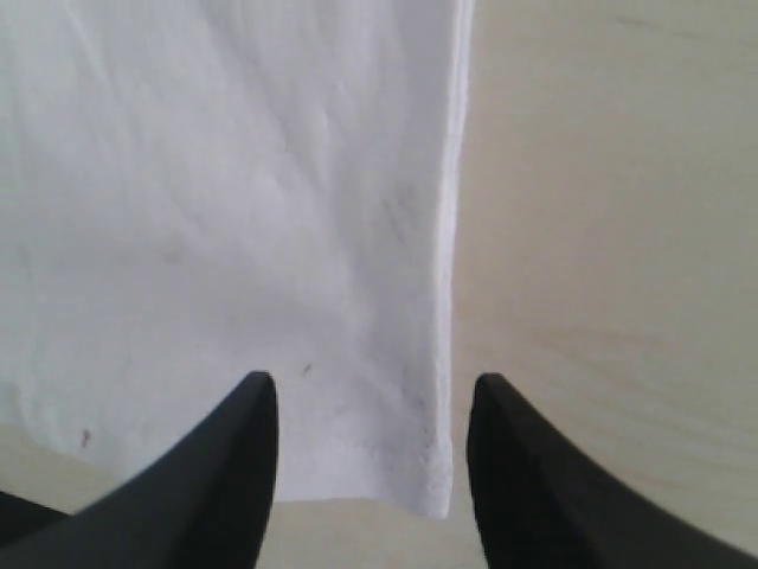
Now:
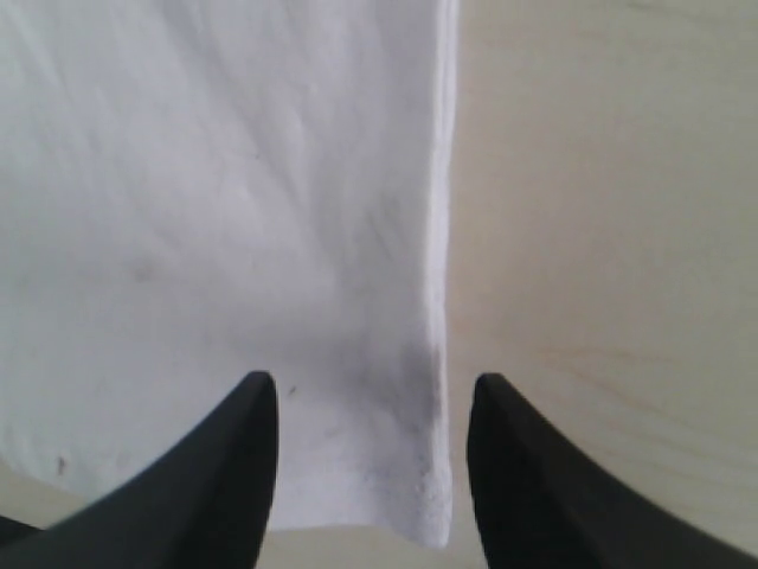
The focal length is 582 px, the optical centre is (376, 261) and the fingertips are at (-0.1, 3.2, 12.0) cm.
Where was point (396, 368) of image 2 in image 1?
[404, 346]
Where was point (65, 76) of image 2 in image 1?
[113, 70]
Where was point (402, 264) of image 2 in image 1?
[413, 248]
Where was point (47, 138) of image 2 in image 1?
[92, 126]
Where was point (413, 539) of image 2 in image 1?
[416, 511]
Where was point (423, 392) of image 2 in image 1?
[429, 369]
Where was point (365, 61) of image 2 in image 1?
[387, 63]
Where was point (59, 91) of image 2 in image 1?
[106, 84]
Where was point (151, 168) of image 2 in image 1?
[185, 157]
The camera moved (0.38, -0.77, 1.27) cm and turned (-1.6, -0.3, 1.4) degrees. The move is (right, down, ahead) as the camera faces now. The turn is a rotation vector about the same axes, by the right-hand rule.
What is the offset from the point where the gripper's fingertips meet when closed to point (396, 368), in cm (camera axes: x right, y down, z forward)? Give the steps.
Match in image 1: (404, 346)
Lens distortion: small
Corrected for the turn = (404, 346) rotated by (1.6, 0.3, -1.4) degrees = (409, 329)
Disparity in y = 329 - 368 = -39 px
Pixels from centre = 329 - 261 = 68 px
Depth = (focal length * move down - pixels from centre * move ahead) / disparity = (582 * (-0.77) - 68 * 1.27) / (-39) = (-448.14 - 86.36) / (-39) = -534.5 / (-39) = 13.7 cm
Right of the camera = (x - centre x) * depth / focal length = (396 - 376) * 13.7 / 582 = 0.5 cm
Down from the camera = (y - centre y) * depth / focal length = (368 - 261) * 13.7 / 582 = 2.5 cm
Offset = (right, down, depth) - fingertips = (0.5, 2.5, 13.7) - (-0.1, 3.2, 12.0) = (0.6, -0.7, 1.7) cm
Would the fingertips close on that exact spot? no
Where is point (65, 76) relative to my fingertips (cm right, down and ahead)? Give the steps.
Match in image 1: (113, 70)
Lens distortion: small
Corrected for the turn = (113, 70) rotated by (1.6, 0.3, -1.4) degrees = (109, 59)
Disparity in x = 109 - 65 = 44 px
Pixels from centre = 109 - 376 = -267 px
Depth = (focal length * move right - pixels from centre * move ahead) / disparity = (582 * 0.38 - (-267) * 1.27) / 44 = (221.16 - (-339.09)) / 44 = 560.25 / 44 = 12.7 cm
Right of the camera = (x - centre x) * depth / focal length = (65 - 376) * 12.7 / 582 = -6.8 cm
Down from the camera = (y - centre y) * depth / focal length = (76 - 261) * 12.7 / 582 = -4.0 cm
Offset = (right, down, depth) - fingertips = (-6.8, -4.0, 12.7) - (-0.1, 3.2, 12.0) = (-6.7, -7.2, 0.7) cm
Would the fingertips close on that exact spot? no
